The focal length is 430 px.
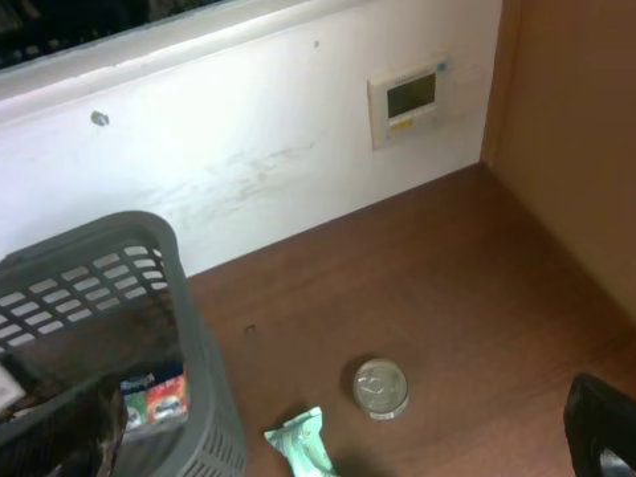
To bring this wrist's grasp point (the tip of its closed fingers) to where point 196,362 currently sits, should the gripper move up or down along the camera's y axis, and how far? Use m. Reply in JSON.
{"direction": "down", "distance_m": 0.072}

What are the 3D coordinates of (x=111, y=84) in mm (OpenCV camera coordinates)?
(-224, -169, 484)

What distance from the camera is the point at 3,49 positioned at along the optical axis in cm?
52.3

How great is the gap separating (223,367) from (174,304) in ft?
0.880

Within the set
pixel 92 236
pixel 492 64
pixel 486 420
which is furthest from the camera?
pixel 492 64

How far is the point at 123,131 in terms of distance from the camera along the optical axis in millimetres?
542

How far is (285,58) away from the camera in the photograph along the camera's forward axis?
21.39 inches

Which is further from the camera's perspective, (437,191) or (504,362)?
(437,191)

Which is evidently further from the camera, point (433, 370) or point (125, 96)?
point (433, 370)

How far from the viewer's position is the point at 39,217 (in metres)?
0.589

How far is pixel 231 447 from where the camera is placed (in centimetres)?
49.1

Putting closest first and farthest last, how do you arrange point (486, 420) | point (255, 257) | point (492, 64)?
point (486, 420)
point (492, 64)
point (255, 257)

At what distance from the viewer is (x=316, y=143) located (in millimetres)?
662

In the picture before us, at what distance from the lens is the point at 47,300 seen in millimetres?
526

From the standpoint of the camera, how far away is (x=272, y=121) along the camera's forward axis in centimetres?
60.5

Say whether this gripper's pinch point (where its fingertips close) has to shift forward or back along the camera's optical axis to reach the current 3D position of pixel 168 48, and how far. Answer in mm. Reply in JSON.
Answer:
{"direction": "forward", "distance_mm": 384}

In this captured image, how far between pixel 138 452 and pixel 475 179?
0.710m

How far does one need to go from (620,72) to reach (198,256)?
66.6 centimetres

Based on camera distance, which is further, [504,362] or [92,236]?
[504,362]

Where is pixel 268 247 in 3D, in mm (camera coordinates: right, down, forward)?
(-88, 16, 792)

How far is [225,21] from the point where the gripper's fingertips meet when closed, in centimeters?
49.0

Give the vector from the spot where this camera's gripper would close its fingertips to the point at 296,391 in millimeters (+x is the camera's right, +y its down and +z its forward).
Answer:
(-37, 187, 530)

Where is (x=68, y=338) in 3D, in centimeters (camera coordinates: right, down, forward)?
(-32.4, 13.1, 58.2)

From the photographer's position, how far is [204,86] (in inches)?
21.05

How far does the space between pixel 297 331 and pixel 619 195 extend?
19.76 inches

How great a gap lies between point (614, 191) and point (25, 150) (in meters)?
0.744

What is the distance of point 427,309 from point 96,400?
2.044ft
